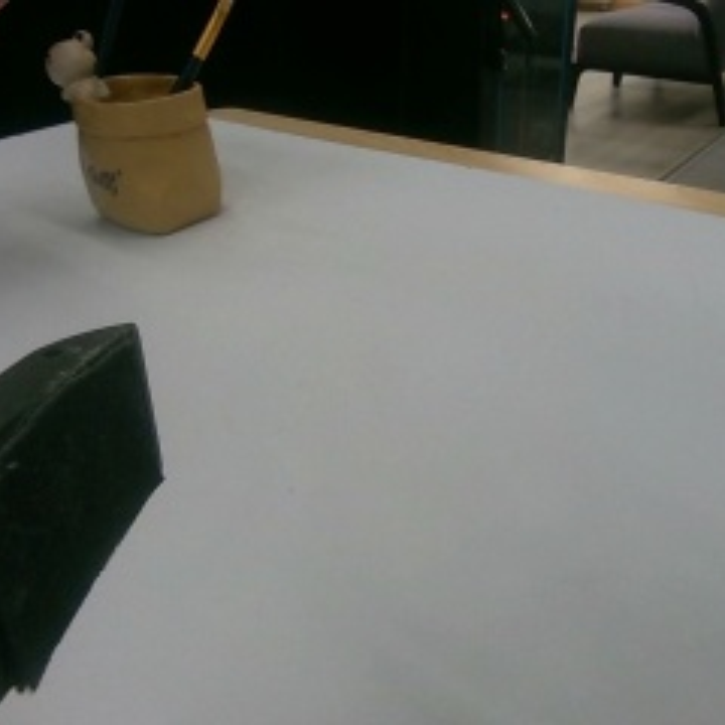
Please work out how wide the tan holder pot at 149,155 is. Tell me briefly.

Maybe 74 mm.

